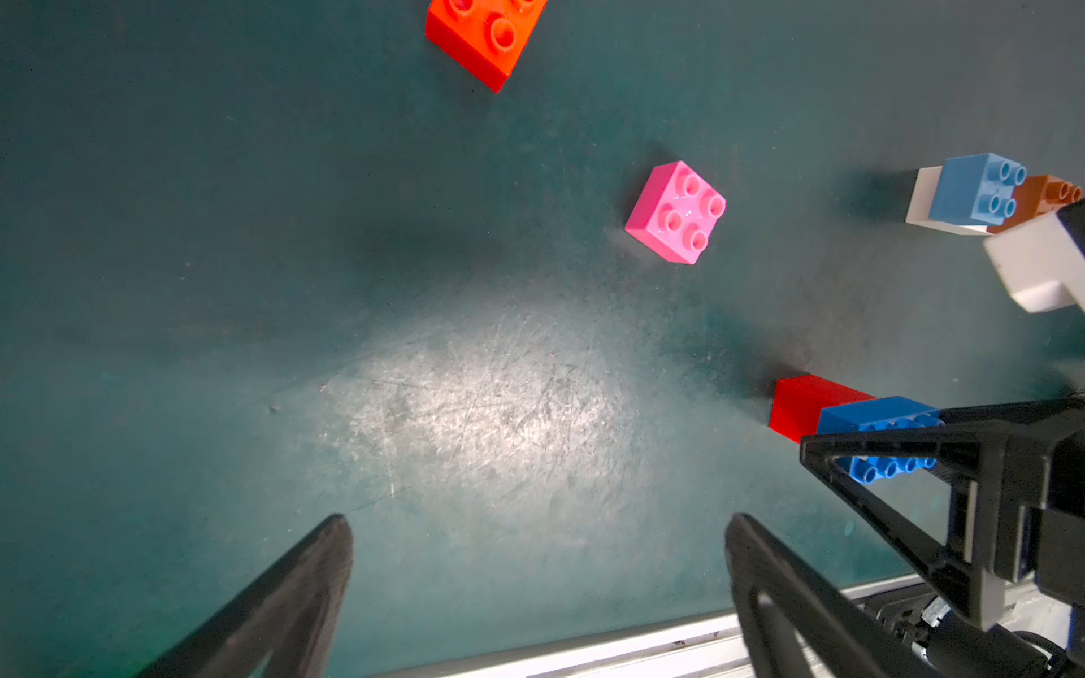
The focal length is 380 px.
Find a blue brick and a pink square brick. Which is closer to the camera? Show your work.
Blue brick: pixel (977, 182), depth ~ 20.5 cm
Pink square brick: pixel (680, 208), depth ~ 16.6 cm
Depths: 16.6 < 20.5
Closer: pink square brick
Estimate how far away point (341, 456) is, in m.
0.16
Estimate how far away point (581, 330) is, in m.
0.18
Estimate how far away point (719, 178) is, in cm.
18.9
